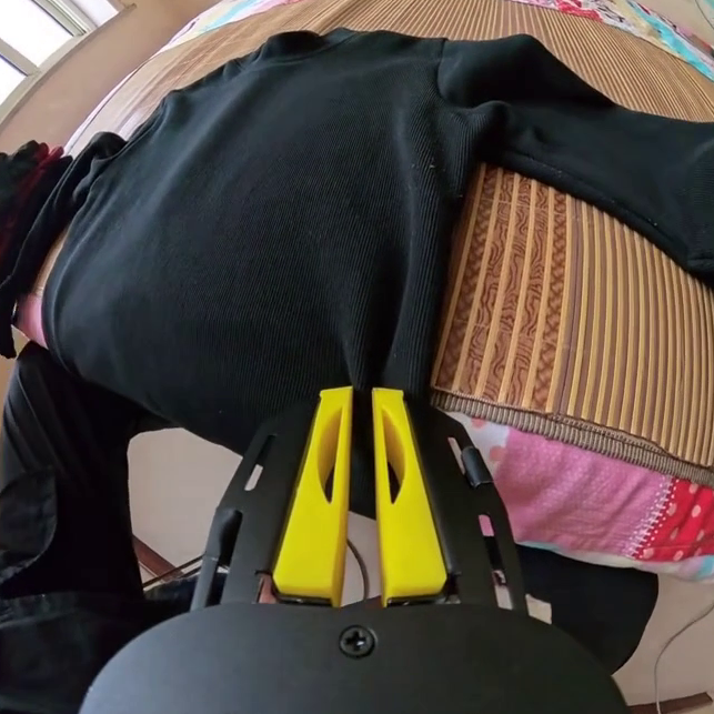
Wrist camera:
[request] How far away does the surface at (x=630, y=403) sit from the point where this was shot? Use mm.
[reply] The surface at (x=630, y=403) sits about 137 mm away.
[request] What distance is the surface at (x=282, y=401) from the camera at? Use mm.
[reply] Roughly 192 mm from the viewpoint.
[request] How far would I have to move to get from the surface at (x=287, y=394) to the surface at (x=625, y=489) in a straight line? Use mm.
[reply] About 215 mm apart.
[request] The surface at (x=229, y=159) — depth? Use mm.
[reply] That's 234 mm.
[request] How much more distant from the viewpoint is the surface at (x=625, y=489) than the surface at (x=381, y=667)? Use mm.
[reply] by 96 mm
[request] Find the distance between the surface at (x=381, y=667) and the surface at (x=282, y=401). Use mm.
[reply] About 167 mm apart.
